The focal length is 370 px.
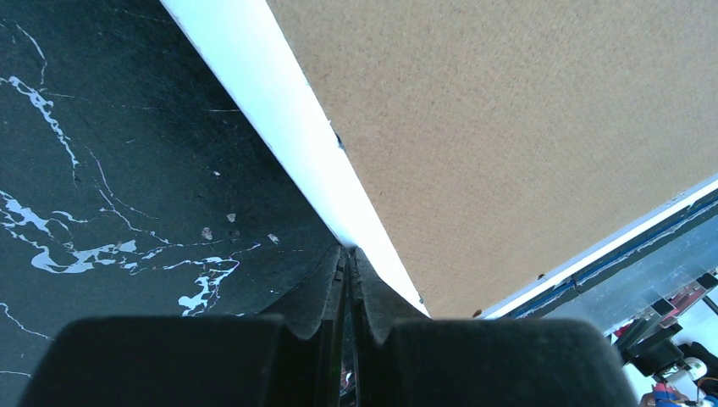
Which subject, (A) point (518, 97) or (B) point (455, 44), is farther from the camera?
(A) point (518, 97)

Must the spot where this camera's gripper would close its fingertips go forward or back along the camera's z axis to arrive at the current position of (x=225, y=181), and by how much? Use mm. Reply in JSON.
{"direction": "back", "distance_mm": 18}

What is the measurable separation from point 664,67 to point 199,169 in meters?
0.195

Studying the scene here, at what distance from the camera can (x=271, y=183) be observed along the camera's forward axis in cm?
14.1

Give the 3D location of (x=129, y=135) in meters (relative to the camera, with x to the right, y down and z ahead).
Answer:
(-0.066, -0.021, 0.107)

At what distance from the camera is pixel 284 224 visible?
0.158 m

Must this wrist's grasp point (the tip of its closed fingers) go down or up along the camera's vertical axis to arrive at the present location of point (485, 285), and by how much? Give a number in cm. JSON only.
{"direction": "down", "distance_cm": 3.4}

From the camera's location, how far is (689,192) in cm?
27.7

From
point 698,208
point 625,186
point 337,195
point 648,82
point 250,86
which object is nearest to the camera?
point 250,86

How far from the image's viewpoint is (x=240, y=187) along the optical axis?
13.6cm

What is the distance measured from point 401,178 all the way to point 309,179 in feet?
0.133

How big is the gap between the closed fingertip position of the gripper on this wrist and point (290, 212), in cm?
2.9

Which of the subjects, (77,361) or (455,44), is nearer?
(77,361)

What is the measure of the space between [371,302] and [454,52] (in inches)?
3.04

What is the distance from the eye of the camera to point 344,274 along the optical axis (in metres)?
0.131

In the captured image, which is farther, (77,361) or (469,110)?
(469,110)

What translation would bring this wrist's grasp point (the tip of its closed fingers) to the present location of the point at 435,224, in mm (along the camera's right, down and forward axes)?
(41, -10, 20)

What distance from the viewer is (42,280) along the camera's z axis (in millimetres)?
129

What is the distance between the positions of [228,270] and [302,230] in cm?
3.8

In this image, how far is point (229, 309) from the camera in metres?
0.184

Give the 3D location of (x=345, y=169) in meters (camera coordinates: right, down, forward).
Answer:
(-0.002, -0.012, 0.119)

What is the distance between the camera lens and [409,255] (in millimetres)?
178

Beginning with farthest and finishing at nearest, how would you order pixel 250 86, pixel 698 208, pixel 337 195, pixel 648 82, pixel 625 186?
pixel 698 208, pixel 625 186, pixel 648 82, pixel 337 195, pixel 250 86

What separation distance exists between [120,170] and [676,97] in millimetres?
242

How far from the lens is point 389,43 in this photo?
0.100m

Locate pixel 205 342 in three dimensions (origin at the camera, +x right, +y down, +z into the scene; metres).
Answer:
(-0.013, 0.012, 0.031)

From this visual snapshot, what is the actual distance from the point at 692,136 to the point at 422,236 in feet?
0.595
